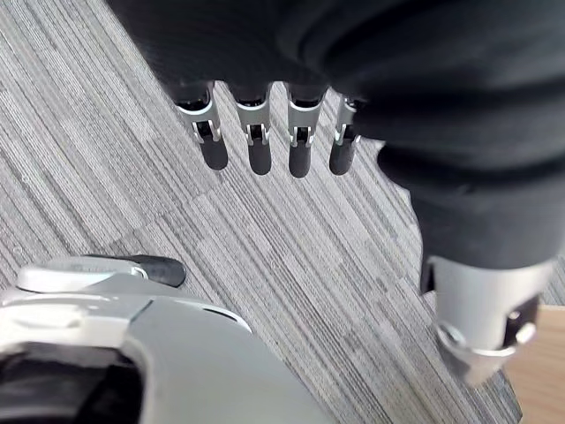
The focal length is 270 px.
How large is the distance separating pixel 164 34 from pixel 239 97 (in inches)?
2.72

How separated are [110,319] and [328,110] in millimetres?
775

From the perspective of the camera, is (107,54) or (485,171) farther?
(107,54)

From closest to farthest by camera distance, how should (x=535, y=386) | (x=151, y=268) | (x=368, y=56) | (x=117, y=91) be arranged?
1. (x=368, y=56)
2. (x=151, y=268)
3. (x=117, y=91)
4. (x=535, y=386)

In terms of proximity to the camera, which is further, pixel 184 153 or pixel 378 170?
pixel 378 170

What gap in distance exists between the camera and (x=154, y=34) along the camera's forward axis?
2.08 inches

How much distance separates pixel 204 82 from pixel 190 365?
0.271 ft

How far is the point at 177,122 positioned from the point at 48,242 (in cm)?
33.9

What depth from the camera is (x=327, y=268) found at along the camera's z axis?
67.0 cm

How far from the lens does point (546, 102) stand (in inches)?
1.33

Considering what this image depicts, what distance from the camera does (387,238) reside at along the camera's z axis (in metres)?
0.76

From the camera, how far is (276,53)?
5.4cm

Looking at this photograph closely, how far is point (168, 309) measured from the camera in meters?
0.10

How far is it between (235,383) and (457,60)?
89 millimetres

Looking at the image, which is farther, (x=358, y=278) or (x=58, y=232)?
(x=358, y=278)

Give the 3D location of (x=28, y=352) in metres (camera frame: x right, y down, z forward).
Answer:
(-0.078, 0.040, 0.079)

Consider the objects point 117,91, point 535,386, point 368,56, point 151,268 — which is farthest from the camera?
point 535,386

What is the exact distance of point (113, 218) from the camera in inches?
20.57

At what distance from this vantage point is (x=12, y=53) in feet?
1.66

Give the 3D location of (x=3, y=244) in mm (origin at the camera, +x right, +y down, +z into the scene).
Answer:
(-496, 43, 456)

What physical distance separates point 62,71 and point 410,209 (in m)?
0.90

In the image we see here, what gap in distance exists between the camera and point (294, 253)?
645 mm

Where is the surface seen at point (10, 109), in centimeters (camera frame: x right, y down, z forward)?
(-52.4, -20.5, 49.1)
